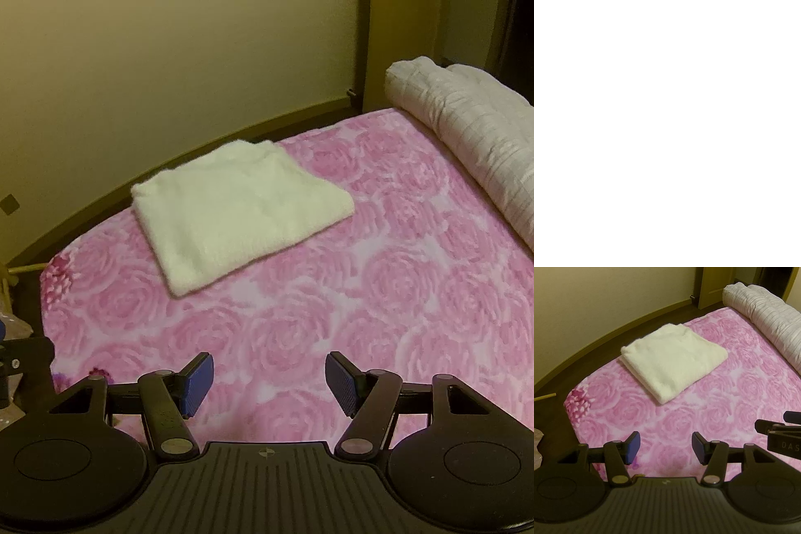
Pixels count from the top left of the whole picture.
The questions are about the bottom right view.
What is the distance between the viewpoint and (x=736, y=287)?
0.653 metres

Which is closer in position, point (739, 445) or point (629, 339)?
point (739, 445)

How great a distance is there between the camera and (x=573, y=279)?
626 millimetres

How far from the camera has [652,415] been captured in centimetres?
44.4

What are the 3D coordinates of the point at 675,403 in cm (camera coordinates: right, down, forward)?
(2.5, 0.9, 46.3)

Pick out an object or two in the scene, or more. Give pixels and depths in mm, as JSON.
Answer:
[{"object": "pink rose-print bed", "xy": [742, 397], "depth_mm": 494}]

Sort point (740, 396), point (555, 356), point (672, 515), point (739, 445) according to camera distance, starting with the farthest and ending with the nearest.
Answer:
point (555, 356), point (740, 396), point (739, 445), point (672, 515)

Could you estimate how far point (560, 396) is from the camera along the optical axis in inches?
40.94

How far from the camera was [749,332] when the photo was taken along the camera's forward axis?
63.8 centimetres

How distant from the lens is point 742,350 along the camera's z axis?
587mm

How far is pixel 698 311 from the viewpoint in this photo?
148.3 cm

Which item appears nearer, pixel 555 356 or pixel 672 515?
pixel 672 515

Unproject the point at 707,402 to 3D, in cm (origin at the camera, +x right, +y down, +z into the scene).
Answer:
(12.6, 0.7, 47.3)

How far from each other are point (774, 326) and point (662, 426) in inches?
26.98

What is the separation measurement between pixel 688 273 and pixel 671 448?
5.328 ft

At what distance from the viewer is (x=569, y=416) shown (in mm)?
468

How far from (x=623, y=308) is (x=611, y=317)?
0.127 m

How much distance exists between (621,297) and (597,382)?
36.89 inches
